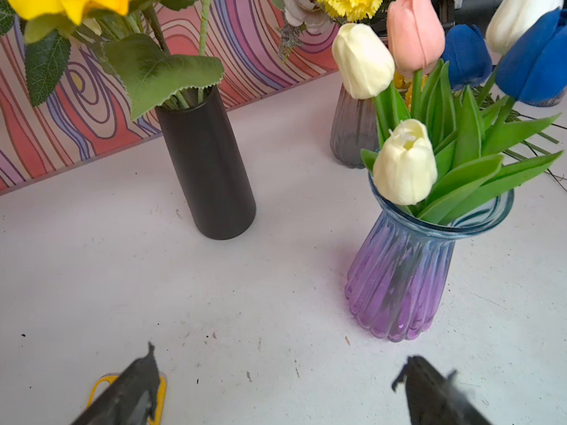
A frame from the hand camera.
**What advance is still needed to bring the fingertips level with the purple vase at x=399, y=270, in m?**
0.164m.

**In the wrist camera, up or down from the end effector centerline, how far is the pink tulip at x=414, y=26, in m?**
0.088m up.

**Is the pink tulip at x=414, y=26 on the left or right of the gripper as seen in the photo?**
Right.

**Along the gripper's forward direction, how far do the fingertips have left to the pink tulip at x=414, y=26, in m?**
0.158m.

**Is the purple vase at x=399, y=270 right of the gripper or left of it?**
Right.

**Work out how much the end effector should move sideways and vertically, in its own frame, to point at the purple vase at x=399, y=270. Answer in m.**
0.110m right, 0.095m down.

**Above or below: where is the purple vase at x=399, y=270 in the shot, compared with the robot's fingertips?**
Above.

